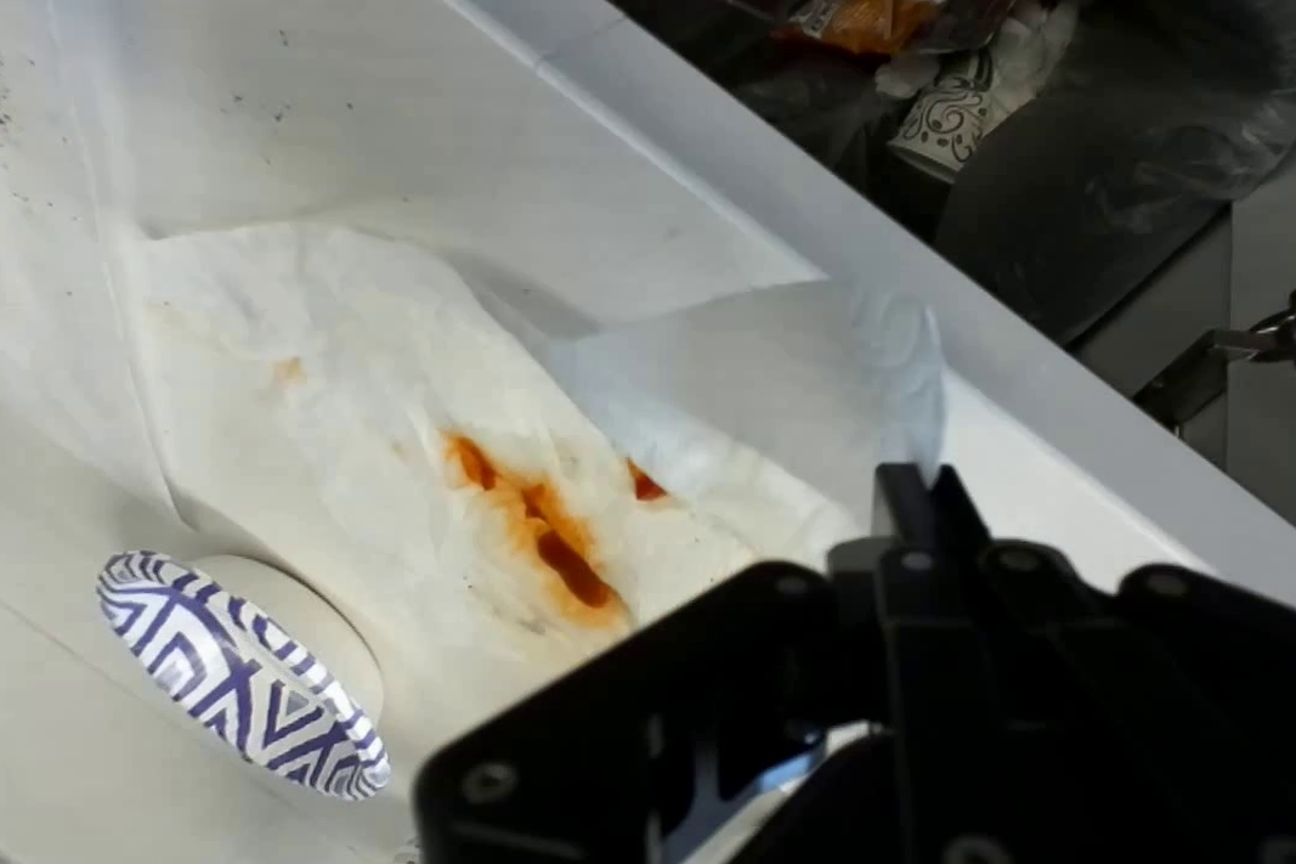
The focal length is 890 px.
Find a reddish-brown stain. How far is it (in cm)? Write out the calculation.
Pixel: (547, 532)
Endpoints: (463, 435), (615, 618)
Span in the image = √((615 − 463)² + (618 − 435)²) = 238 px
True span ≈ 8.0 cm
Depth = focal length × true span / span in the image = 890 × 8.0 / 238 = 29.9 cm
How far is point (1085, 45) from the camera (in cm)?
59.8
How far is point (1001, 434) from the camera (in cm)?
19.6
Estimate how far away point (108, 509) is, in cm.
42.7
